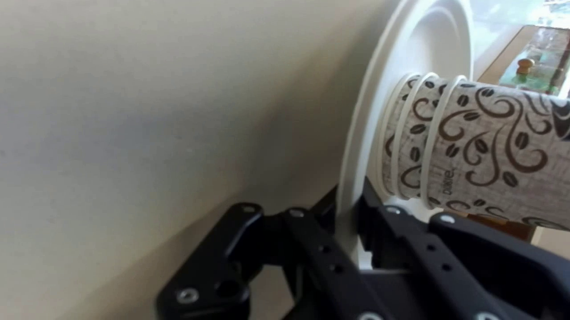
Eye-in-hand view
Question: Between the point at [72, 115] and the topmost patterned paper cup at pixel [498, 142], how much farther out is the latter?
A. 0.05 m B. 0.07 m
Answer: B

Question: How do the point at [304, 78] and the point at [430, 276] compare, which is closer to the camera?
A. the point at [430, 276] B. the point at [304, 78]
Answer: A

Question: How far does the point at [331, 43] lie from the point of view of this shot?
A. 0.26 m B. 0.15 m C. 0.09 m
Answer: B

